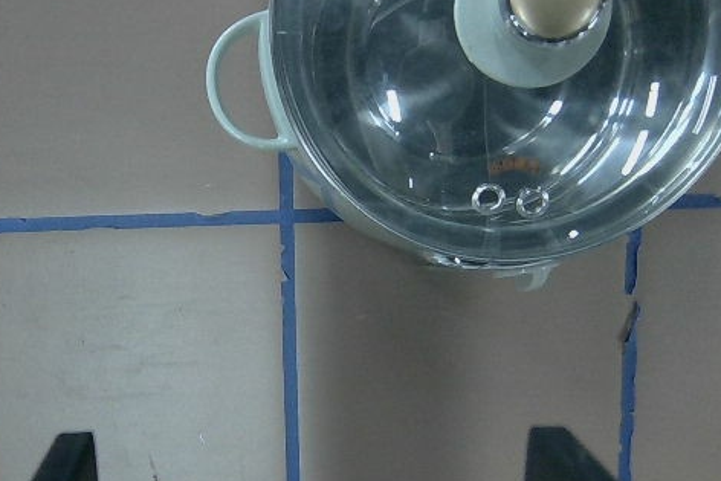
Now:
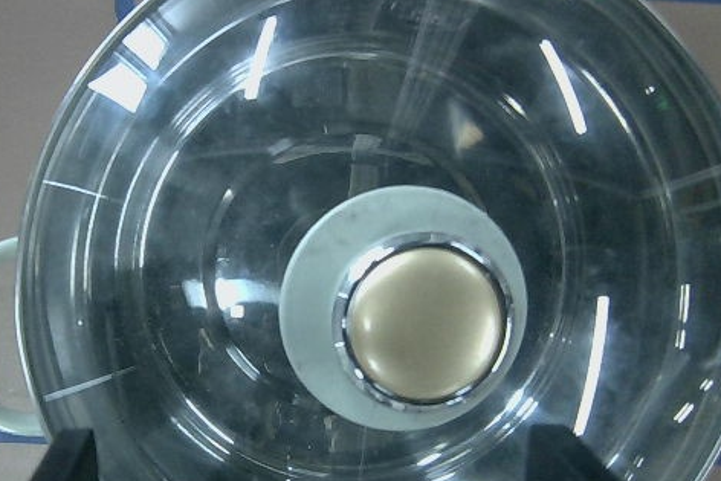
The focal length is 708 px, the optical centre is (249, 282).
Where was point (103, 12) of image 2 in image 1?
out of view
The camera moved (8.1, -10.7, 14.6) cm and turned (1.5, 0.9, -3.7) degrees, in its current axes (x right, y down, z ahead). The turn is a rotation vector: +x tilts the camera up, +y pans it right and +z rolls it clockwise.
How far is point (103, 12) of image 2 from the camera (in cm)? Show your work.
Match in image 1: out of view, so can't triangulate
Depth by eye: about 34.6 cm
